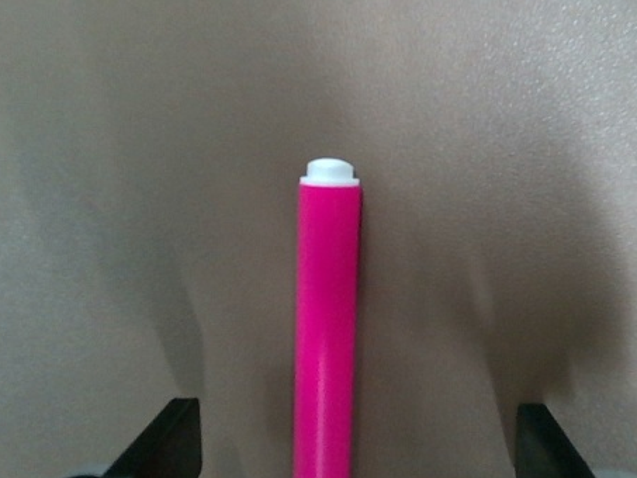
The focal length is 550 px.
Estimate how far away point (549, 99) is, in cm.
12.6
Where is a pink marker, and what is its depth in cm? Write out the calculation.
Pixel: (328, 190)
Opposite edges: (295, 348), (353, 349)
Size in the image = sqrt((353 - 295)^2 + (349 - 348)^2) = 58 px
Physical size ≈ 1.4 cm
Distance from the camera = focal length * physical size / size in the image = 550 * 1.4 / 58 = 13.3 cm
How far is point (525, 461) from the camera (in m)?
0.132
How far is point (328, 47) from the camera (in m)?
0.135
